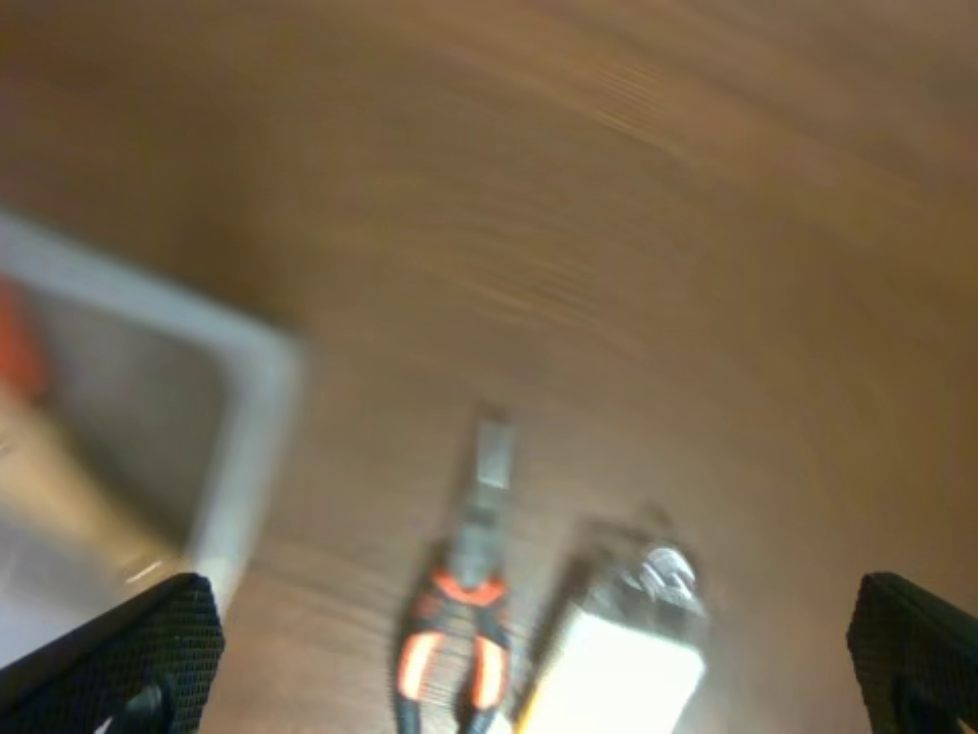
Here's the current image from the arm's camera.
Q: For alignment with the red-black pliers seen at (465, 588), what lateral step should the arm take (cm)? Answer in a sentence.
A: The lateral move that lines the hand up with the red-black pliers seen at (465, 588) is 3.1 centimetres to the left.
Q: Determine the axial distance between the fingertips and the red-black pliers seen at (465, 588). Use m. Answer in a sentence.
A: The forward distance from the fingertips along the gripper's axis to the red-black pliers seen at (465, 588) is 0.181 metres.
